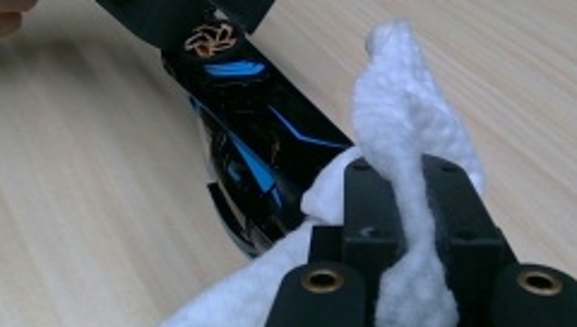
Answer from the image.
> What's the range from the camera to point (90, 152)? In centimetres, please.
approx. 22.5 cm
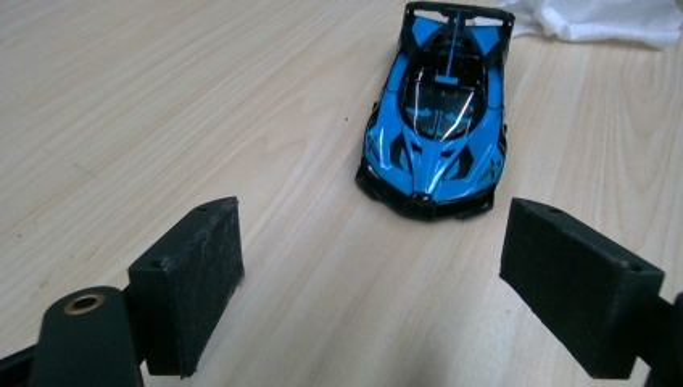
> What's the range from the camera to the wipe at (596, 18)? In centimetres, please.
approx. 26.3 cm
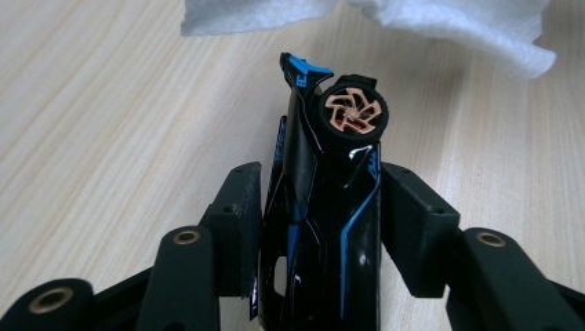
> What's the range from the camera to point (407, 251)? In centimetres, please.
approx. 7.7 cm
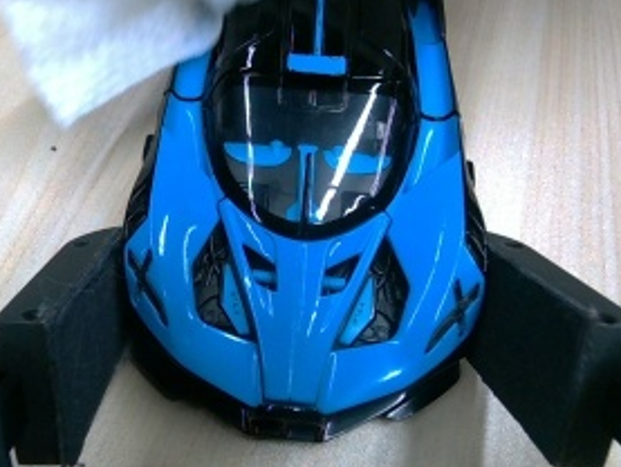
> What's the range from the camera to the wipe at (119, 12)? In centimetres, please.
approx. 10.1 cm
